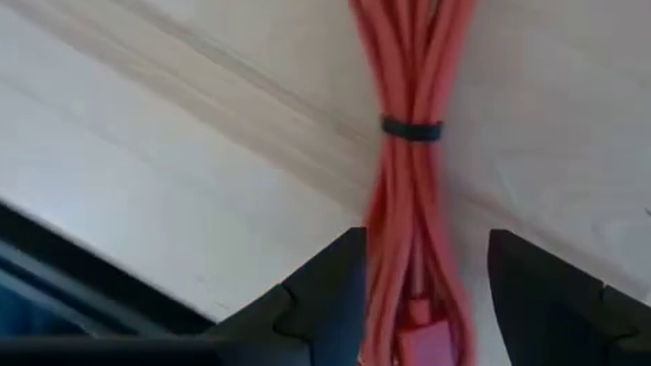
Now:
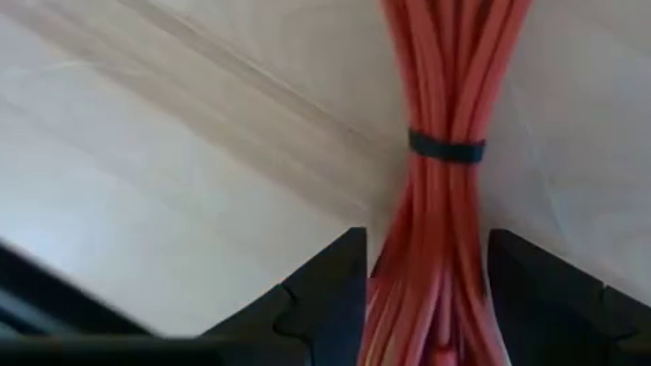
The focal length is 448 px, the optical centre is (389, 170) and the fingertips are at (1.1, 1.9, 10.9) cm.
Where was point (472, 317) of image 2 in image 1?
[441, 274]
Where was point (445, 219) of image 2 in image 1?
[412, 191]
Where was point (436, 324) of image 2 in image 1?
[410, 278]
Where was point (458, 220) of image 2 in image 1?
[423, 191]
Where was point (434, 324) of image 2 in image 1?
[407, 278]
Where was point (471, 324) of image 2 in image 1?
[441, 280]
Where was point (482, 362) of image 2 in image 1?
[452, 310]
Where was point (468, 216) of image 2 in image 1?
[432, 187]
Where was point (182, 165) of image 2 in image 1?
[189, 149]
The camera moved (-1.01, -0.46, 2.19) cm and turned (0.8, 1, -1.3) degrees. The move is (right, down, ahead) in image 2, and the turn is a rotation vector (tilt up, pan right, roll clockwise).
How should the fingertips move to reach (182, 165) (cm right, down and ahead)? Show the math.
In image 1: (189, 149)
Lens distortion: small, but the point shifts too little to triangulate reliably
Depth ≈ 12.4 cm
Right of the camera = (x − centre x) × depth / focal length = (182 − 389) × 12.4 / 448 = -5.7 cm
Down from the camera = (y − centre y) × depth / focal length = (165 − 170) × 12.4 / 448 = -0.1 cm
From the fingertips = (right, down, depth) − fingertips = (-5.7, -0.1, 12.4) − (1.1, 1.9, 10.9) = (-6.8, -2.0, 1.5) cm
Would closing now pinch that exact spot? no
